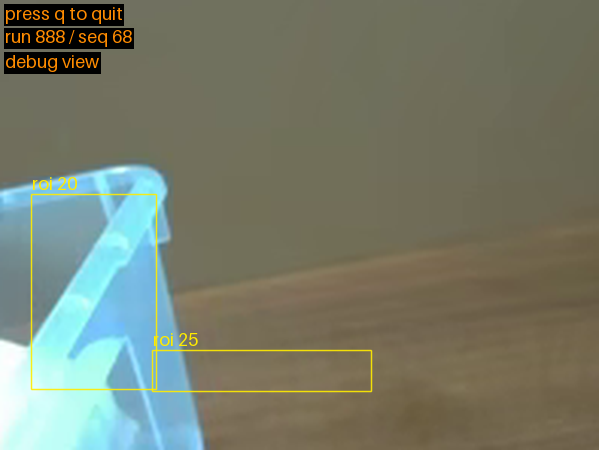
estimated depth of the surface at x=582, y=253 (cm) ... 55.7
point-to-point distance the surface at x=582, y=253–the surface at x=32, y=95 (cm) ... 32.9
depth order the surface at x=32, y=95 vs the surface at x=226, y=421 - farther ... surface at x=32, y=95
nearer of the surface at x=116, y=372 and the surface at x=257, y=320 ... surface at x=116, y=372
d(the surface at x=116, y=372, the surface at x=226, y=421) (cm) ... 12.6
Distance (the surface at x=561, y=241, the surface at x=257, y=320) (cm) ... 18.6
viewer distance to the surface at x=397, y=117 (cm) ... 58.8
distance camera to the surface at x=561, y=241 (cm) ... 58.0
